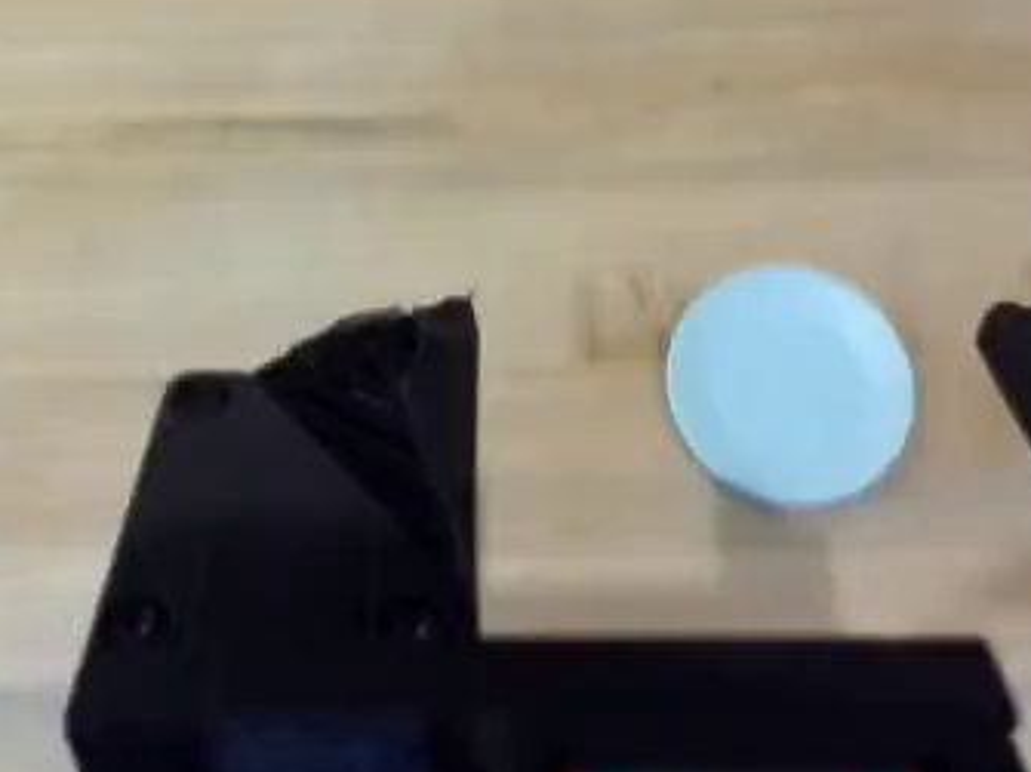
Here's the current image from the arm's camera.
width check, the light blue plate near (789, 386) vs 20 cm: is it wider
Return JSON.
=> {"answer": false}
